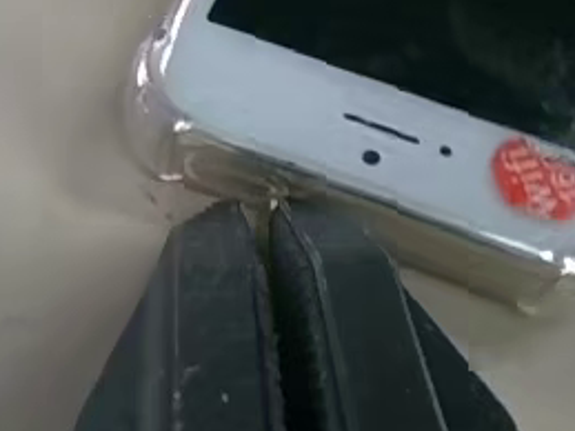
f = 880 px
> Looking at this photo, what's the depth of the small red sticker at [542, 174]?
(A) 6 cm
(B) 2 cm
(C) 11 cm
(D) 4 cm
C
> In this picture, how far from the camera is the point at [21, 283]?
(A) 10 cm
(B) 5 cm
A
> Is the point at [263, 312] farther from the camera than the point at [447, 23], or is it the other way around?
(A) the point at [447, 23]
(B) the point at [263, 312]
A
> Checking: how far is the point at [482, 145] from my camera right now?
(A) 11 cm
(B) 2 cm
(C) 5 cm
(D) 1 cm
A
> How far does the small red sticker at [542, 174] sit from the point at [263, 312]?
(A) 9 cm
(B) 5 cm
B
